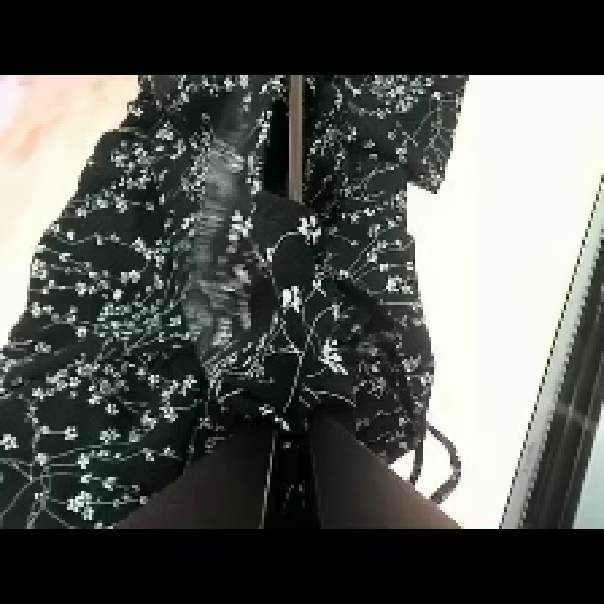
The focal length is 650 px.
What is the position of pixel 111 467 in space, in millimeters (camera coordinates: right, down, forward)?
(-100, 91, 379)

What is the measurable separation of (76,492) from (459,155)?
386 millimetres

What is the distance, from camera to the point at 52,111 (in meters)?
0.541

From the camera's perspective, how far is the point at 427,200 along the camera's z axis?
0.510 meters

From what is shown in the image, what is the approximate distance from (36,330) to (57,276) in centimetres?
3.5

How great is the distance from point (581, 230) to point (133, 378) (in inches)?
13.94

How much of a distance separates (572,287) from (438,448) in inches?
6.55

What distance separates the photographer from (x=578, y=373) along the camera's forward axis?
0.450 metres

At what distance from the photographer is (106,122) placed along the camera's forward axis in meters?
0.535

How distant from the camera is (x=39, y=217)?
490 millimetres

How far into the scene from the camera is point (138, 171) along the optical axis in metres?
0.431

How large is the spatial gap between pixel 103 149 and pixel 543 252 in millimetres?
330

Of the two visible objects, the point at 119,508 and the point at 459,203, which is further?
the point at 459,203

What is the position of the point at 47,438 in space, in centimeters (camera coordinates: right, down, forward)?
(-13.5, 7.2, 37.3)

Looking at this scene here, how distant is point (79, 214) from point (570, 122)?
0.409 meters

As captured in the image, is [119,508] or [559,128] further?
[559,128]

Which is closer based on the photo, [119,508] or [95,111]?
[119,508]

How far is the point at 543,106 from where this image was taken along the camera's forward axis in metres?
0.555

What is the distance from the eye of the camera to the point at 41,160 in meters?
0.516

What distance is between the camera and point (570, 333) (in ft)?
1.517

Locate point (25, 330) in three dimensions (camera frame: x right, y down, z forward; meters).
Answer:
(-0.155, 0.011, 0.393)
